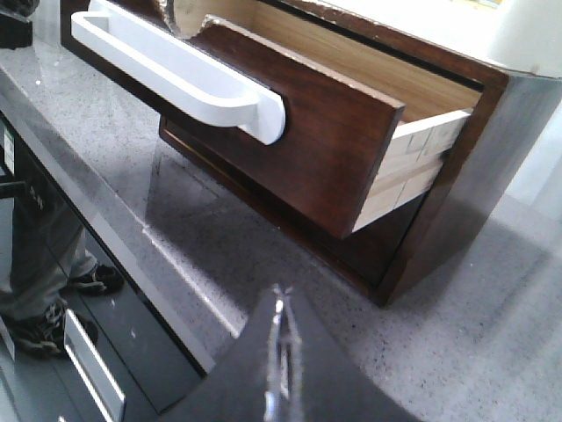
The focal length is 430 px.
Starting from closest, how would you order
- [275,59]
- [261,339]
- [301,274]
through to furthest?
[261,339] → [275,59] → [301,274]

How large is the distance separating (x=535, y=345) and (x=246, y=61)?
0.358 metres

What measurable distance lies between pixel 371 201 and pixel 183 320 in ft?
0.606

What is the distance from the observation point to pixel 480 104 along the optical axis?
290 mm

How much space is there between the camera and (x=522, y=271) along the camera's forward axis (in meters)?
0.517

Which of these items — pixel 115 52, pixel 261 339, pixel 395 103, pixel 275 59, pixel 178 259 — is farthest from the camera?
pixel 178 259

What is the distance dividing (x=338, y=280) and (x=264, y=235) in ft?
0.275

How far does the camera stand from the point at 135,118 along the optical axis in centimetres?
57.0

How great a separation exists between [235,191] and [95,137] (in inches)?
6.92

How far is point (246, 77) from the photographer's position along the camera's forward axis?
0.245 metres

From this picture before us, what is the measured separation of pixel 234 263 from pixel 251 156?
5.35 inches

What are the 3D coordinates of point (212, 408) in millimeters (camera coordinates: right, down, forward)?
(-11, 30, 64)

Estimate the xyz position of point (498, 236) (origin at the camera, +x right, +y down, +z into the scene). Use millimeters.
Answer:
(290, 46, 587)

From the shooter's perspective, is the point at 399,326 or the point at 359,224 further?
the point at 399,326

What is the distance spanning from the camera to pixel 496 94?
283 mm

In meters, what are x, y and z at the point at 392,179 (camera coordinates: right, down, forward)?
(0.064, -0.013, 0.253)

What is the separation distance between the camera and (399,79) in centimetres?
36.3

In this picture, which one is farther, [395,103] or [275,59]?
[275,59]

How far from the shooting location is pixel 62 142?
0.473 meters

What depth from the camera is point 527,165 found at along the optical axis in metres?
0.730

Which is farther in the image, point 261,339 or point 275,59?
point 275,59

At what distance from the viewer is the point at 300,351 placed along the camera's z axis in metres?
0.082

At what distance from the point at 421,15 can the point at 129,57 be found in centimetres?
20.3
